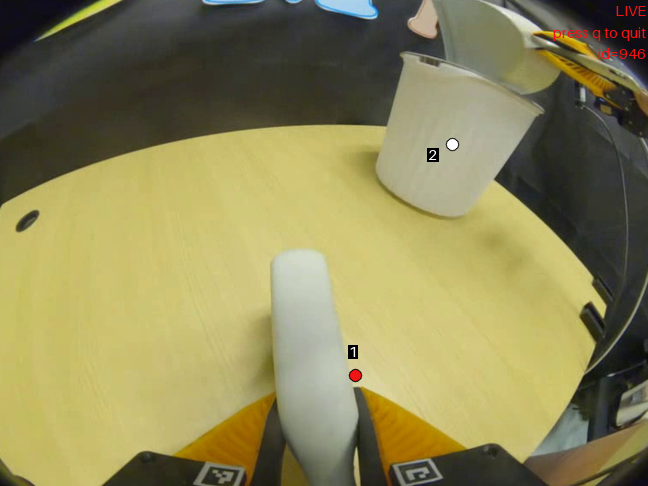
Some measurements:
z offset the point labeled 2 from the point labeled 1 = 4 inches
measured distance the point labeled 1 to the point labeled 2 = 13 inches
